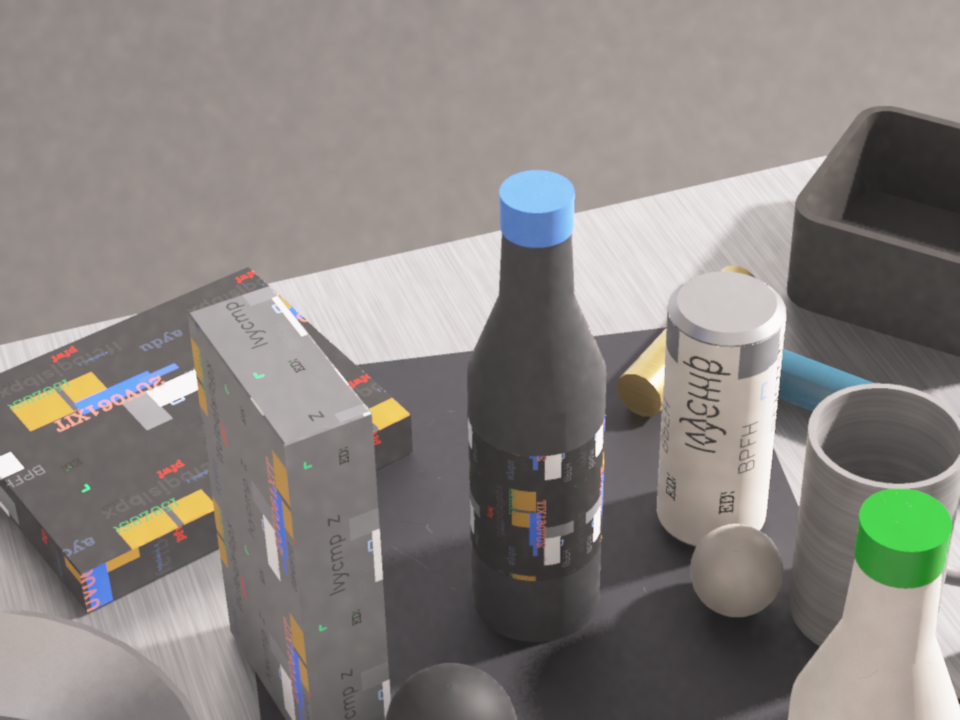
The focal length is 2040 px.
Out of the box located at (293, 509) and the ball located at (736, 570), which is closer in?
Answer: the box
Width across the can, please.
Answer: 2.1 inches
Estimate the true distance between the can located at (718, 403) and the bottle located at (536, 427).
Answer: 4.2 inches
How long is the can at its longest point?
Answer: 5.0 inches
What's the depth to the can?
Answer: 36.3 inches
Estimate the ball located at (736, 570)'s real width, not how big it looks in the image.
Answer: 1.6 inches
